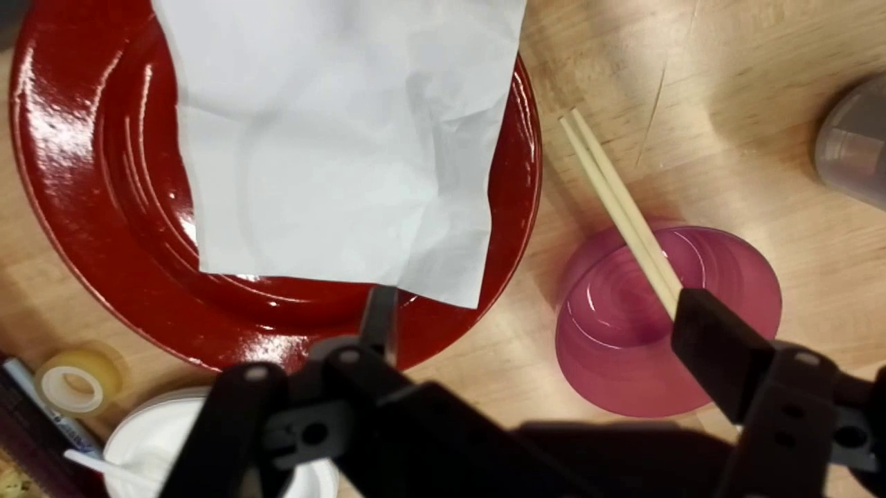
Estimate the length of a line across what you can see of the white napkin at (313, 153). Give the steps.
True size ≈ 16.2 cm
Opposite edges: (181, 153), (493, 153)
Size in the image = 493 - 181 = 312 px
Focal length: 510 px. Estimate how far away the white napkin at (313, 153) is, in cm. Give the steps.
Depth = focal length * true size / size in the image = 510 * 16.2 / 312 = 26.5 cm
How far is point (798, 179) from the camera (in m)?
0.285
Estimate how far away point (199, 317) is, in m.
0.295
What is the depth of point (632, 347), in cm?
32.5
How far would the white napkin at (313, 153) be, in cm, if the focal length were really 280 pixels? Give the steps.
Depth = focal length * true size / size in the image = 280 * 16.2 / 312 = 14.5 cm
